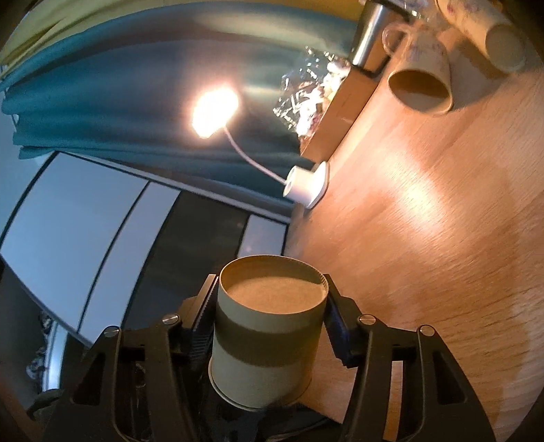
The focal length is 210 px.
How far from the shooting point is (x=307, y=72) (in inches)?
15.95

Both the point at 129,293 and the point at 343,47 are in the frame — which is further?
the point at 129,293

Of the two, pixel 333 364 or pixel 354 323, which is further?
pixel 333 364

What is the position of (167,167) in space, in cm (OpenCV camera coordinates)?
(-35.1, -18.3, 64.2)

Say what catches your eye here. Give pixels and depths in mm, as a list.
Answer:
- paper cup (268, 338): 78 mm

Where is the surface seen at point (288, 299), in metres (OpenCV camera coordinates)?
(0.007, 0.035, 0.090)

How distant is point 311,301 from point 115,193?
75.6 cm

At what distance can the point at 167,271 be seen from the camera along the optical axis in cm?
53.4

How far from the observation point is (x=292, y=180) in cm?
50.6

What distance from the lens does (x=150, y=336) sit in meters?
0.06

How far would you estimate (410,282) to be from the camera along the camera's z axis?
15.7 cm

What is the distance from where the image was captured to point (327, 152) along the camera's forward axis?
489 mm

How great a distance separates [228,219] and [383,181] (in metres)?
0.50

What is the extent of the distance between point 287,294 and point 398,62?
411mm

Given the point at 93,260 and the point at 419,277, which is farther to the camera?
the point at 93,260

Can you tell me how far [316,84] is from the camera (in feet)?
1.33

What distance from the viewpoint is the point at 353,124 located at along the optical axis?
16.02 inches

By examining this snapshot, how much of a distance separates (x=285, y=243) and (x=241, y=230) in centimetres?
14.5
